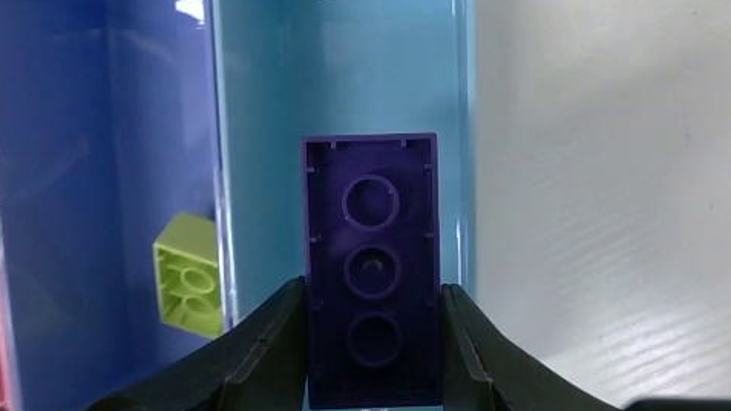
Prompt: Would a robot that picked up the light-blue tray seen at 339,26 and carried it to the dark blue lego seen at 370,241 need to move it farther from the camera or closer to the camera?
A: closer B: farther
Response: A

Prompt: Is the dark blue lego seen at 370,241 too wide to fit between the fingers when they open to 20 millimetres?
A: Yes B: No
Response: A

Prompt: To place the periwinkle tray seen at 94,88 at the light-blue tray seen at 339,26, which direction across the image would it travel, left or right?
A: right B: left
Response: A

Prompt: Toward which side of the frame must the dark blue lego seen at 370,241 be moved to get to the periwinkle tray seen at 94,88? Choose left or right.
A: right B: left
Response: B

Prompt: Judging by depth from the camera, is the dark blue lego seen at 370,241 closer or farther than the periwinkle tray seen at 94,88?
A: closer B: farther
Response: A

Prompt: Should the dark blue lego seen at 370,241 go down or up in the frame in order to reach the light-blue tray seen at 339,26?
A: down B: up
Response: B

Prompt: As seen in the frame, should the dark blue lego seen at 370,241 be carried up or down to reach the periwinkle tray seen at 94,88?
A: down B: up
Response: B

